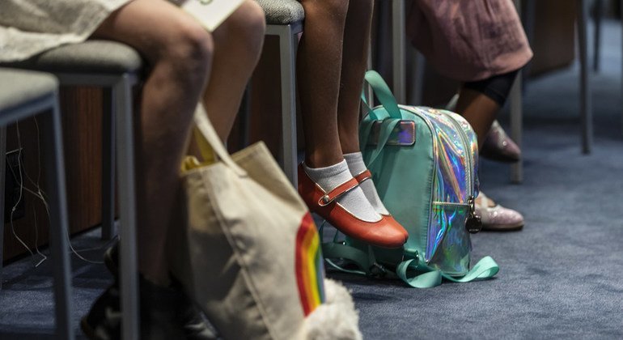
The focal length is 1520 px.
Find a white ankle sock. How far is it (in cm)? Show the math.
Location: (347, 198)
Endpoints: (303, 163), (378, 220)
Size in pixels = sqrt((378 - 303)^2 + (220 - 163)^2) = 94 px
Physical size ≈ 16.3 cm
Distance from the camera = focal length * physical size / size in pixels = 1520 * 16.3 / 94 = 263.6 cm
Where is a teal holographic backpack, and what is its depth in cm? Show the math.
Location: (418, 194)
Endpoints: (376, 73), (425, 286)
Size in pixels = sqrt((425 - 376)^2 + (286 - 73)^2) = 219 px
Physical size ≈ 39.4 cm
Distance from the camera = focal length * physical size / size in pixels = 1520 * 39.4 / 219 = 273.5 cm
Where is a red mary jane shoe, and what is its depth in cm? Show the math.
Location: (345, 217)
Endpoints: (298, 183), (400, 246)
Size in pixels = sqrt((400 - 298)^2 + (246 - 183)^2) = 120 px
Physical size ≈ 20.9 cm
Distance from the camera = focal length * physical size / size in pixels = 1520 * 20.9 / 120 = 264.7 cm
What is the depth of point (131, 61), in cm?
210.7
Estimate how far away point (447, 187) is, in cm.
272.1
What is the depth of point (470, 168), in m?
2.76
